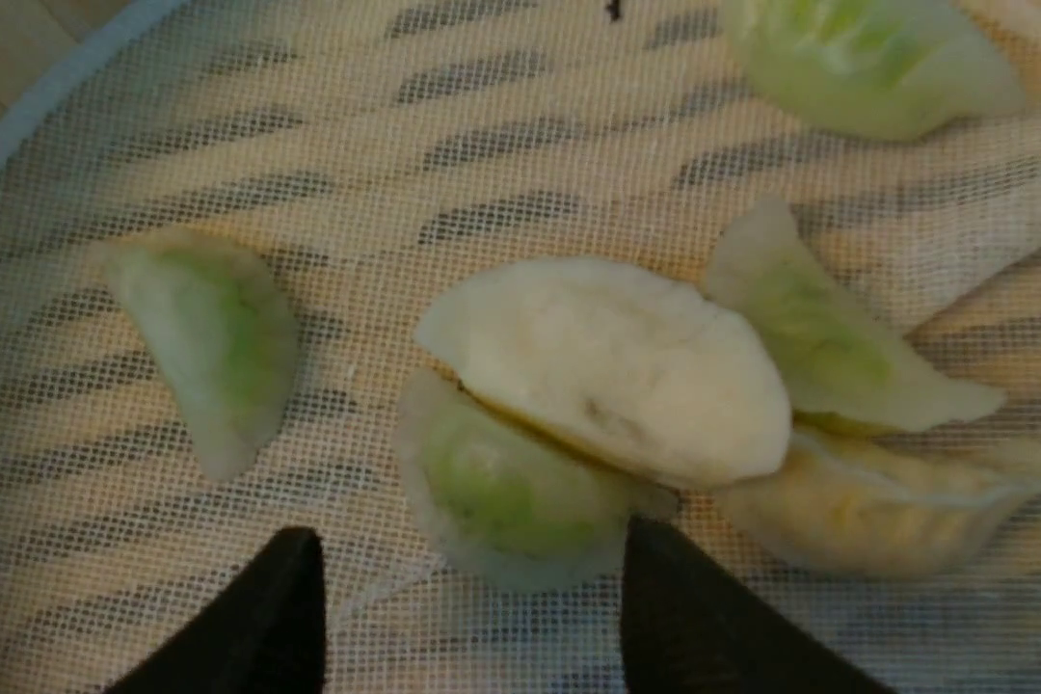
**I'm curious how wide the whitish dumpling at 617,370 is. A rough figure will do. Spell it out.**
one inch

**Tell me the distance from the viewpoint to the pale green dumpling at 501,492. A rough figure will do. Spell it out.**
five inches

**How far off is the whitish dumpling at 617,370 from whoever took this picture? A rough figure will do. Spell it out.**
five inches

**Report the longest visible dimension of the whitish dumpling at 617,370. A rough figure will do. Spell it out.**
two inches

